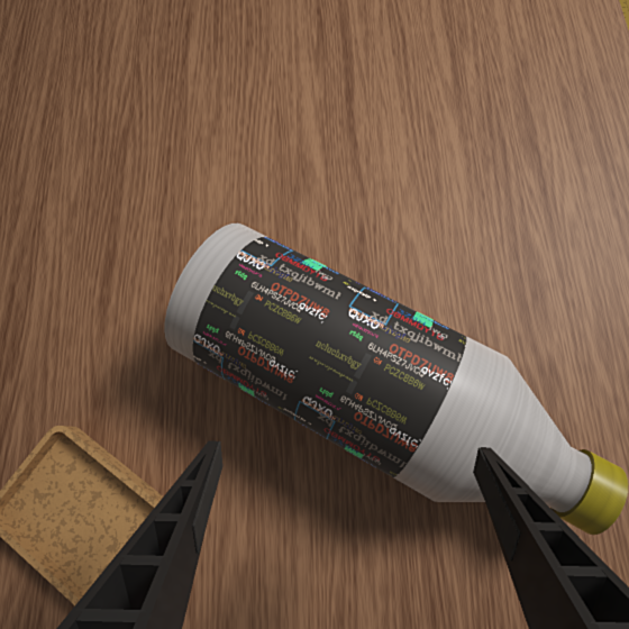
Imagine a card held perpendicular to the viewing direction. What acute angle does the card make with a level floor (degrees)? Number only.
17
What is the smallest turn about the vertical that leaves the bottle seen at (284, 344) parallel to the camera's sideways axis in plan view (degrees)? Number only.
29
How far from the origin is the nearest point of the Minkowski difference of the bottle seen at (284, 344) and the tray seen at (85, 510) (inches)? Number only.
2.6
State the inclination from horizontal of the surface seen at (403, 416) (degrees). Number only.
23
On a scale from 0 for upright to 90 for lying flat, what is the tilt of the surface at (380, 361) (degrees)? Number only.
90
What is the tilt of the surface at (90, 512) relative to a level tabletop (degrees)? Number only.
0
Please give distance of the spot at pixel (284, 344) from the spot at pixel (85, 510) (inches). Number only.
5.6
